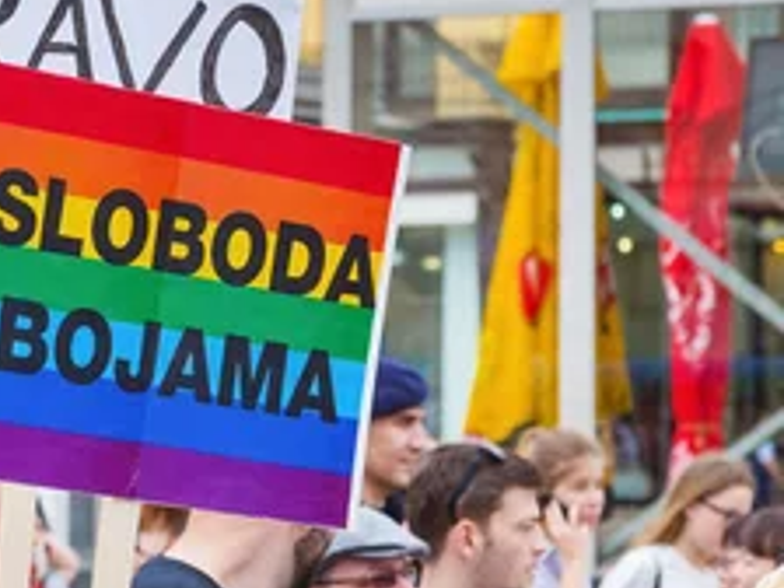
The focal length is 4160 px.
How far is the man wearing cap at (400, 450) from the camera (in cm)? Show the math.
Opposite edges: (409, 365), (389, 517)
Real span ≈ 29.0 cm
Span in pixels = √((409 − 389)² + (517 − 365)²) = 153 px
Depth = focal length × real span ÷ span in pixels = 4160 × 29.0 ÷ 153 = 788.5 cm
